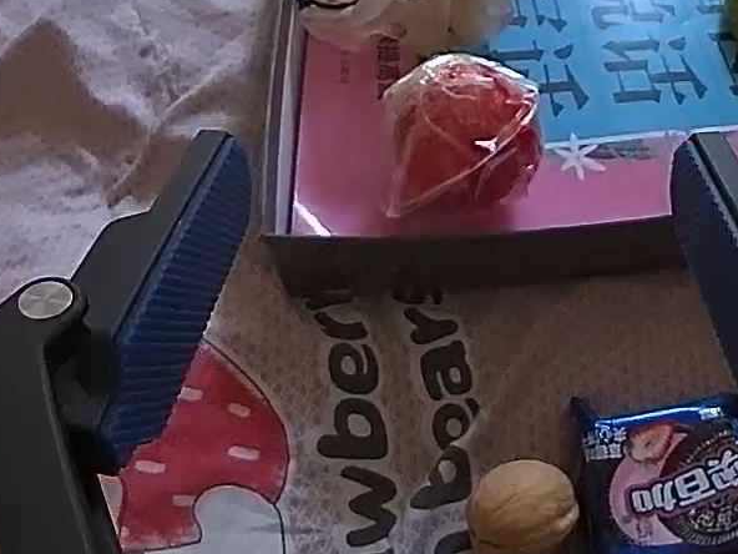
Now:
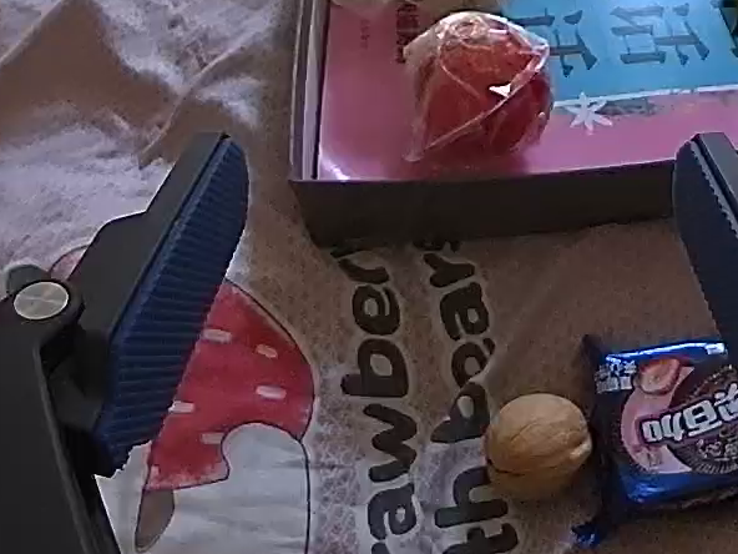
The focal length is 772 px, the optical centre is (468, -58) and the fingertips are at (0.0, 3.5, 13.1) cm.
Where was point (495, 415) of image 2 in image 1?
[478, 482]
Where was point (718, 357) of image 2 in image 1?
[712, 422]
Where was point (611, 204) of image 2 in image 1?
[602, 254]
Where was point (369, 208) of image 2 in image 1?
[347, 259]
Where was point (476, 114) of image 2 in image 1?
[461, 169]
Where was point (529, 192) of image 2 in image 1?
[515, 247]
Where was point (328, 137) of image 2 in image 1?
[304, 184]
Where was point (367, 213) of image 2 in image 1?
[344, 264]
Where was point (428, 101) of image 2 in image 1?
[409, 152]
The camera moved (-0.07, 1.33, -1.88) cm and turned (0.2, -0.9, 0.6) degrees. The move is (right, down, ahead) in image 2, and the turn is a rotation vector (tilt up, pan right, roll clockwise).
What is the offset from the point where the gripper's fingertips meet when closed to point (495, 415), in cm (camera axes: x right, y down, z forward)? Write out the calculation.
Match in image 1: (478, 482)
Lens distortion: too large to triangulate
Depth ≈ 20.7 cm
Right of the camera ≈ 0.8 cm
Down from the camera ≈ 14.6 cm
From the fingertips = (right, down, depth) - fingertips = (0.8, 14.6, 20.7) - (0.0, 3.5, 13.1) = (0.8, 11.1, 7.6) cm
Is that point where the fingertips would close? no
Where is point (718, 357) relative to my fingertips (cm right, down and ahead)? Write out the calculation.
Match in image 1: (712, 422)
Lens distortion: too large to triangulate
Depth ≈ 20.3 cm
Right of the camera ≈ 7.7 cm
Down from the camera ≈ 12.7 cm
From the fingertips = (right, down, depth) - fingertips = (7.7, 12.7, 20.3) - (0.0, 3.5, 13.1) = (7.7, 9.2, 7.2) cm
Is that point where the fingertips would close? no
